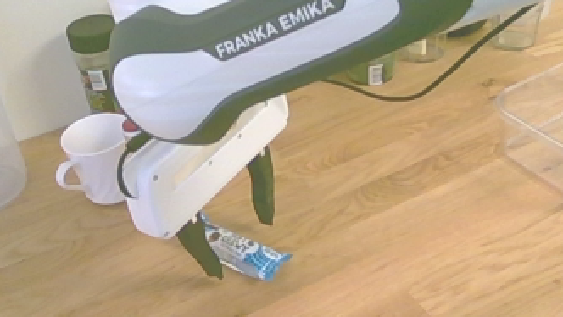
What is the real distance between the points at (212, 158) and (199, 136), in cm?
17.9
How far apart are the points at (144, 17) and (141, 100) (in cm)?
5.2
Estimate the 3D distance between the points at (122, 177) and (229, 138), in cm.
11.7
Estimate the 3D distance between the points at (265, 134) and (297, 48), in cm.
30.6
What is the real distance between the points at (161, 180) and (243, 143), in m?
0.11
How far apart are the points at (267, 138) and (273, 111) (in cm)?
2.8
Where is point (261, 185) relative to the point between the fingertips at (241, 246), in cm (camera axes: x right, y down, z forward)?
2.2, -6.5, -1.3
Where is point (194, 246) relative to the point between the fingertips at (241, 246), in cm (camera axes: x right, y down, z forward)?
-4.1, -0.9, -6.0
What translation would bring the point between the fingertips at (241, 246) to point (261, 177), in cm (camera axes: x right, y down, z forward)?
2.2, -7.4, -1.6
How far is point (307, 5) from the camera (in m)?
0.34
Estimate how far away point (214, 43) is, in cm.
38.1
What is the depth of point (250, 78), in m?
0.39
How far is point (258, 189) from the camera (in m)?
0.70
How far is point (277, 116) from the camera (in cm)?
67.4
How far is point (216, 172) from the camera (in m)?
0.61
